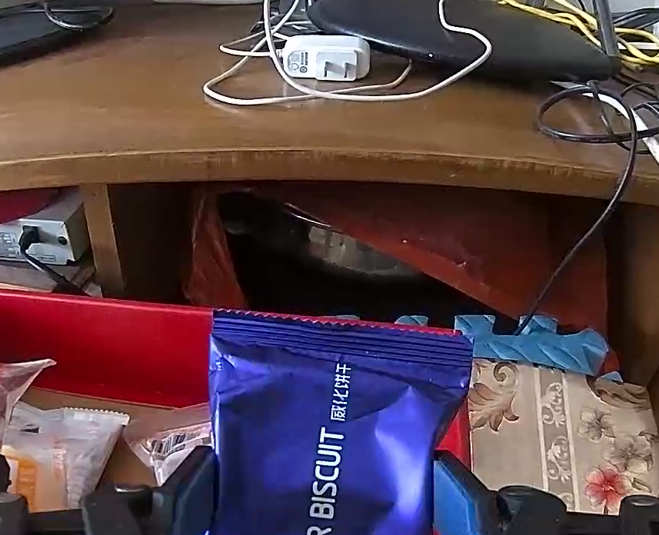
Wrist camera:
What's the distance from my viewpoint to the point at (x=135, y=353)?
~0.282 m
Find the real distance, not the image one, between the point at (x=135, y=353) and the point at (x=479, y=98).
~0.254 m
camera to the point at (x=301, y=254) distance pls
~0.430 m
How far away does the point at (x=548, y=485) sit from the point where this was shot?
~0.261 m
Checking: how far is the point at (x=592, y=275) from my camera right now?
~0.445 m
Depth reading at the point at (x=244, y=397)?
~0.140 m
